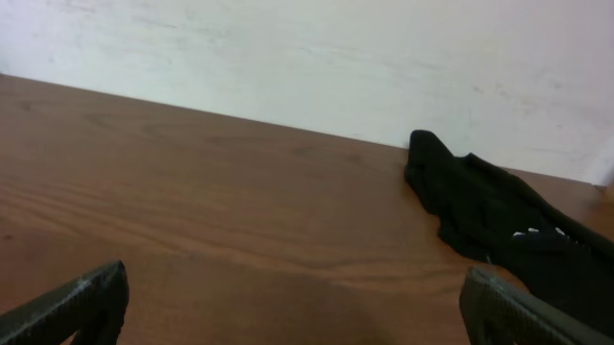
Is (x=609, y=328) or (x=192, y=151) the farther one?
(x=192, y=151)

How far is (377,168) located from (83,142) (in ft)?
1.428

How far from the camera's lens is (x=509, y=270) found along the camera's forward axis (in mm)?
388

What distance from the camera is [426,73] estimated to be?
1.849 feet

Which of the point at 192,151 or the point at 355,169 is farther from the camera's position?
the point at 355,169

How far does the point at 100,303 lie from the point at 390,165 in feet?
1.702

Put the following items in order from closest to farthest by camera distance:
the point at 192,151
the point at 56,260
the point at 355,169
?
the point at 56,260, the point at 192,151, the point at 355,169

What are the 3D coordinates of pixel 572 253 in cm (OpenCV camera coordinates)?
(30.5, 9.3, 39.8)

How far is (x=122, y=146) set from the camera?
1.530ft

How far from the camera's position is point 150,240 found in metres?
0.329

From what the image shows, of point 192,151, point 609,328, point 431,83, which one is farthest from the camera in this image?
point 431,83

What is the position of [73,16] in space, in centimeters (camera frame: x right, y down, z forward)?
(-39.2, -26.3, 54.5)

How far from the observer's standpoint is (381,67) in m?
0.562

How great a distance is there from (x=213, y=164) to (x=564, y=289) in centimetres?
43.4

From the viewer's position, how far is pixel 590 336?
63 mm

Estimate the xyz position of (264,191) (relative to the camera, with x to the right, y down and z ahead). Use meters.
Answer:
(-0.055, 0.024, 0.437)

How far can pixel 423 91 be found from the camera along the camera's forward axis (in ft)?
1.896

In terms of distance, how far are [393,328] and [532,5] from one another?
50.8cm

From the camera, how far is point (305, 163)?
0.520 meters

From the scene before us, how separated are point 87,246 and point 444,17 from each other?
1.832ft

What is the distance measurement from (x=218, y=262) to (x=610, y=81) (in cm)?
65.9

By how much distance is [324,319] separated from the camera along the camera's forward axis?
29.0 centimetres

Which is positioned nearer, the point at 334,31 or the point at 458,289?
the point at 458,289
